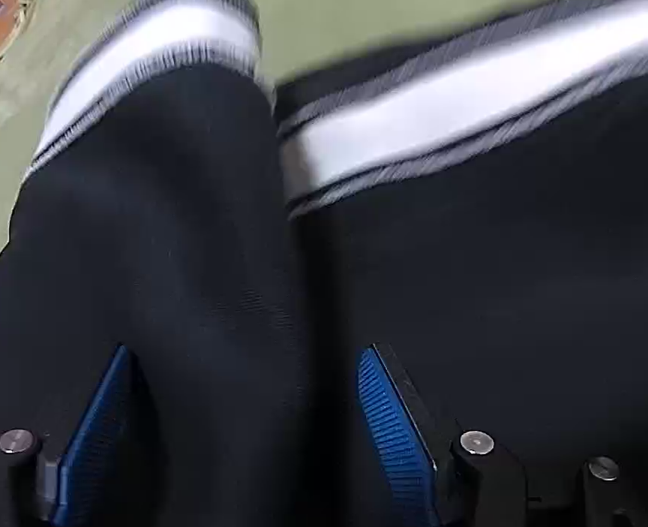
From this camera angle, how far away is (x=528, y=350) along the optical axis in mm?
119

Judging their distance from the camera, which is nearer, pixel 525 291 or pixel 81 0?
pixel 525 291

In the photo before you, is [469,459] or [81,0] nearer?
[469,459]

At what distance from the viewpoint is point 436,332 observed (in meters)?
0.132

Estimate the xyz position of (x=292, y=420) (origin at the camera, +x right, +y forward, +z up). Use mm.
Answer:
(-7, 109, -38)

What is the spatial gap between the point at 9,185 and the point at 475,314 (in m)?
0.433

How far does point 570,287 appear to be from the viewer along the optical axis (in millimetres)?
121

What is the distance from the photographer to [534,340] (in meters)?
0.119

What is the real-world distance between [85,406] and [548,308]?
120 mm

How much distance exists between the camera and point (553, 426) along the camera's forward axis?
10.6cm

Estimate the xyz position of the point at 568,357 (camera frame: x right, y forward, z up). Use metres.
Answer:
(0.068, 0.113, -0.026)

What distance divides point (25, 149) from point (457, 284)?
1.486 ft

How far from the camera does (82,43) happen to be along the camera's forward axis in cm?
48.4

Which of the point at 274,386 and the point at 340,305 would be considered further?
the point at 340,305

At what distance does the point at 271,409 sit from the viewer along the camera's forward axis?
0.355 feet

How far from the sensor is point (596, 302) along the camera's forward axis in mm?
116

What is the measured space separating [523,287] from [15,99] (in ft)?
2.192
